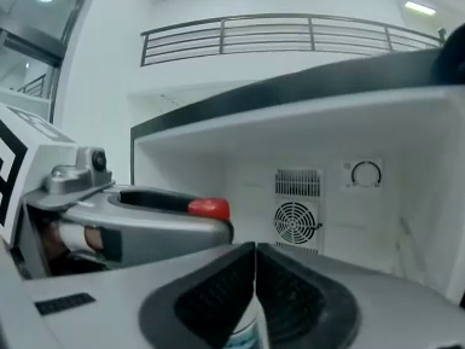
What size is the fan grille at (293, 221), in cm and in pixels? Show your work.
Physical size ≈ 8.2 cm
Edge pixels: (279, 207), (310, 239)
Size in the image = √((310 - 279)² + (239 - 207)²) = 45 px
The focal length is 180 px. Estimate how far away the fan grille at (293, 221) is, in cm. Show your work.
Distance = focal length · physical size / size in the image = 180 · 8.2 / 45 = 32.8 cm
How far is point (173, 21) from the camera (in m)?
2.89
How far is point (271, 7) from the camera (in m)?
2.82
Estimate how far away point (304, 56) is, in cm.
256.7
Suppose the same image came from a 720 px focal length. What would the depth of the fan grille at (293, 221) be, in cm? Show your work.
Distance = focal length · physical size / size in the image = 720 · 8.2 / 45 = 131.2 cm
